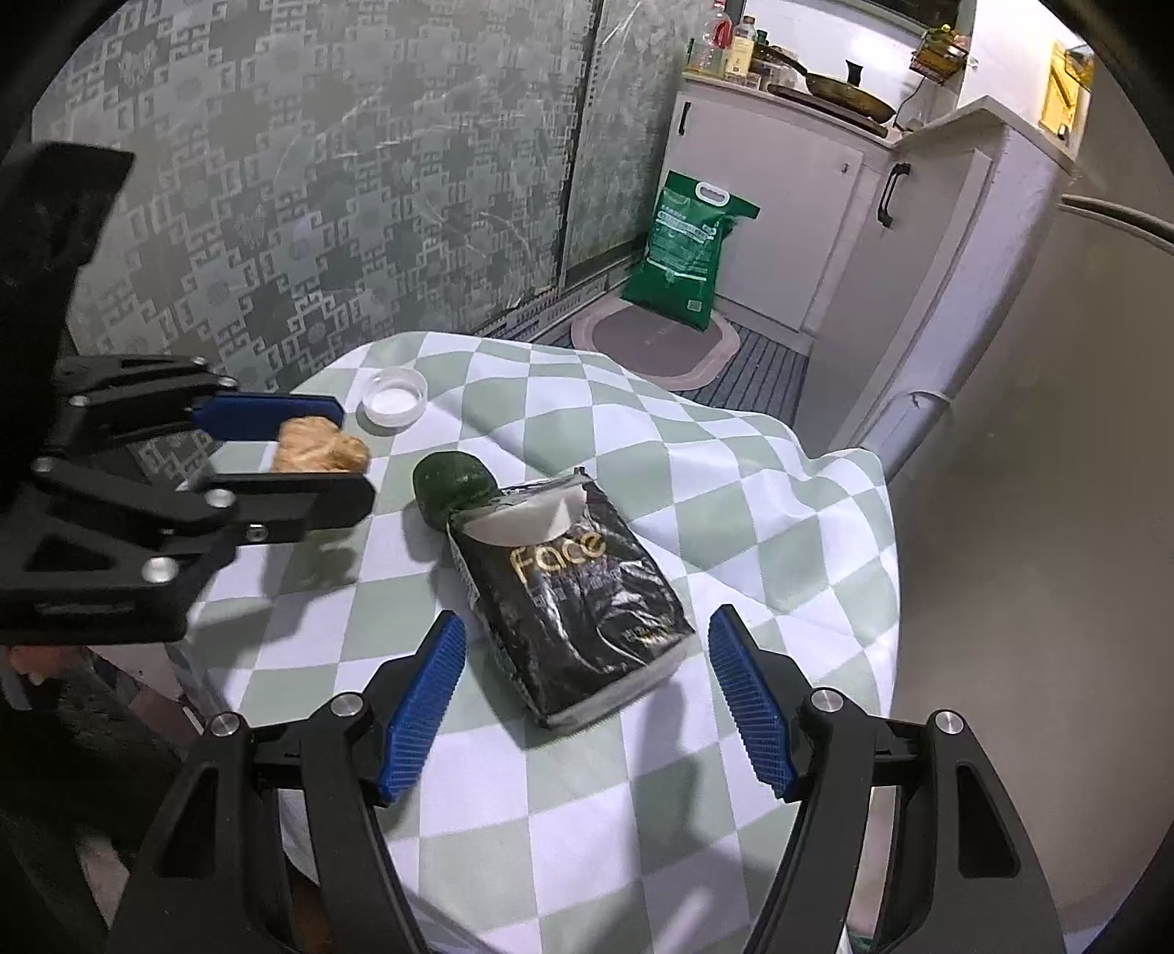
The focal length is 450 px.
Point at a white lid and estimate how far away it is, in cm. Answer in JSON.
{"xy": [397, 392], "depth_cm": 19.8}
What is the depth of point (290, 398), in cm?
13.4
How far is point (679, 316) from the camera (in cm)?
119.6
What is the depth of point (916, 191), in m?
0.391
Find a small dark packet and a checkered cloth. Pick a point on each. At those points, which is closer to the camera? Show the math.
Small dark packet: at (585, 617), depth ≈ 12.3 cm
Checkered cloth: at (637, 833), depth ≈ 9.8 cm
Compare the depths: 9.8 < 12.3
Answer: checkered cloth
